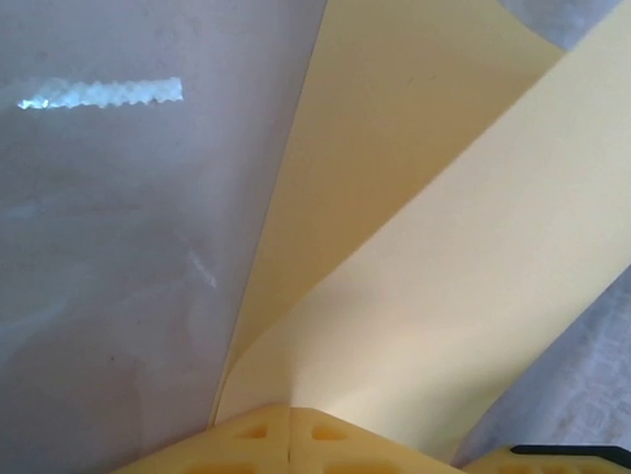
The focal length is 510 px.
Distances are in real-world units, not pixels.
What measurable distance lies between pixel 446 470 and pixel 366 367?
39 millimetres

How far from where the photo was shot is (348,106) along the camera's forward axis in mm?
81

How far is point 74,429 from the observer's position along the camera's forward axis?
0.06 metres

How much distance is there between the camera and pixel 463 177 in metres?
0.11

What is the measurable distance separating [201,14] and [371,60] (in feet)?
0.10

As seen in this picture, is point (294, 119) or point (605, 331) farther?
point (605, 331)

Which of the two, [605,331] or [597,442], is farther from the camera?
[597,442]

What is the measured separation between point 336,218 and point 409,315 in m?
0.04

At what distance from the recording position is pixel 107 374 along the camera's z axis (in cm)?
6.5

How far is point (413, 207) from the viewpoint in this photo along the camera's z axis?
0.328 feet

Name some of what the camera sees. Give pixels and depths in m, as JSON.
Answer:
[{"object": "sheet", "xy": [437, 255], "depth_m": 0.113}]

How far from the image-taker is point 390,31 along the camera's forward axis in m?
0.08

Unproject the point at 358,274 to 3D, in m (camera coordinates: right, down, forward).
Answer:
(0.008, 0.007, 0.094)

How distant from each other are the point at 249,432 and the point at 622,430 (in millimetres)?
382

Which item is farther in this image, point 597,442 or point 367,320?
point 597,442

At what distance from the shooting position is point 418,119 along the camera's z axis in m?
0.09

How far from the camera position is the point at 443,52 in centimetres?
9.3

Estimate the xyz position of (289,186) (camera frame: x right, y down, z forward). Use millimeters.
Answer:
(-4, -8, 78)
